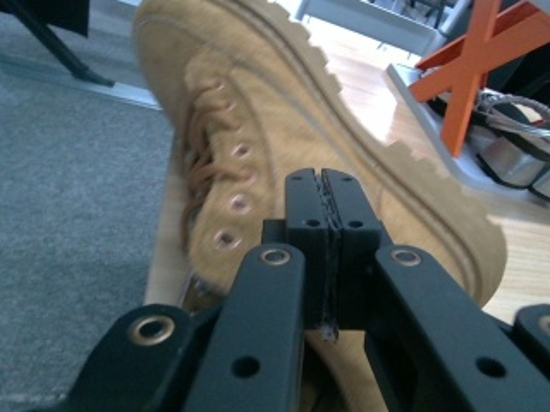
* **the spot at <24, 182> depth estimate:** 36.9 inches
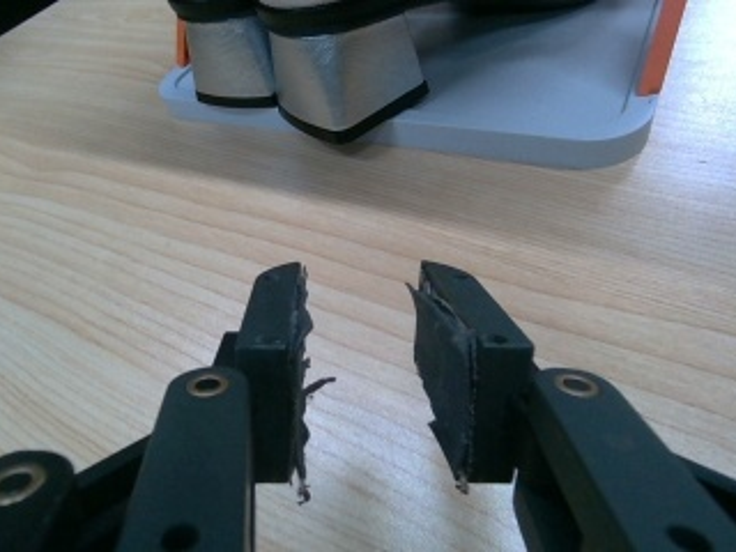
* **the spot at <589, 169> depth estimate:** 7.4 inches
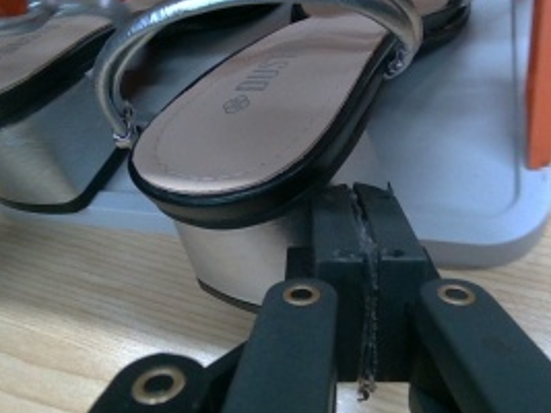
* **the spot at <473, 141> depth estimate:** 5.9 inches
